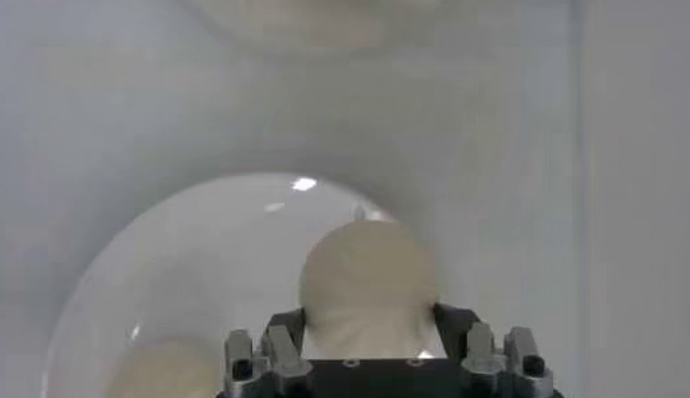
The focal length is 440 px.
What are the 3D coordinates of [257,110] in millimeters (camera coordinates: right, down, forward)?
(-75, -75, 383)

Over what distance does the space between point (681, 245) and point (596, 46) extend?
22.4 cm

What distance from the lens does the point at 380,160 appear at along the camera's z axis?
0.41 meters

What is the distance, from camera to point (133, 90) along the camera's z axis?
0.35 metres

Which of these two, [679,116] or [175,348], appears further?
[679,116]

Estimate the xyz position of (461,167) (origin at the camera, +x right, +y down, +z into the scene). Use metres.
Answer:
(0.115, -0.031, 0.438)

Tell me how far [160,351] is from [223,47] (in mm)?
251

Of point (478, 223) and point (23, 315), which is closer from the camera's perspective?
point (23, 315)

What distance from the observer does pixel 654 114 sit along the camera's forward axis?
41.0 cm

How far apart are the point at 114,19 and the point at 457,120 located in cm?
31.2

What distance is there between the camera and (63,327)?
30.4cm

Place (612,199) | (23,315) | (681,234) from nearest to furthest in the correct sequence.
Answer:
(23,315)
(681,234)
(612,199)

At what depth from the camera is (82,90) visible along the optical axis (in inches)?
13.55

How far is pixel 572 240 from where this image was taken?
0.47 metres

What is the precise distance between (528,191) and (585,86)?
13.8cm

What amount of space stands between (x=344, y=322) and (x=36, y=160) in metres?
0.27

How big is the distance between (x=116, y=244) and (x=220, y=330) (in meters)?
0.10

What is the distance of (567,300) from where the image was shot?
0.46m

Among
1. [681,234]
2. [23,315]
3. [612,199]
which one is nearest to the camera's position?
[23,315]

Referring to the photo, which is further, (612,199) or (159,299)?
(612,199)

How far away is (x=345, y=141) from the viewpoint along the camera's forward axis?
405 mm

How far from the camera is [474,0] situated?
0.46 metres

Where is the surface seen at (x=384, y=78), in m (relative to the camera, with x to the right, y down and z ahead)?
(0.038, -0.113, 0.422)
